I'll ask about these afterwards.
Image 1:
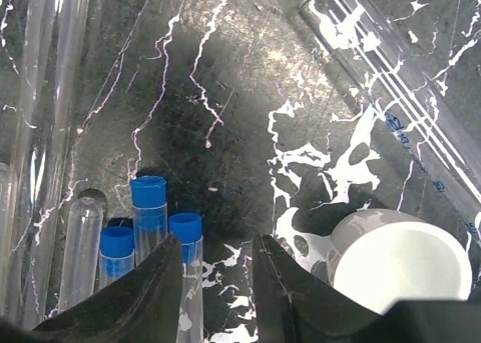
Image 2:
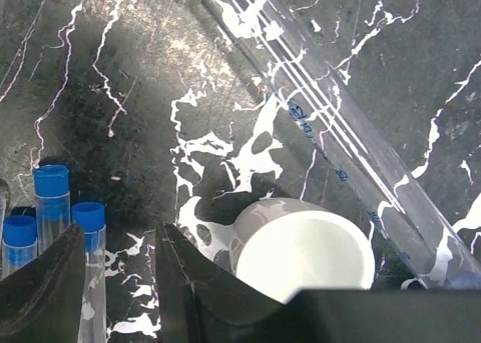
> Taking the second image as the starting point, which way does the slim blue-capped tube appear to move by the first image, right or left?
right
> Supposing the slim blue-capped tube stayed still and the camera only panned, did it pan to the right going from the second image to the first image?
no
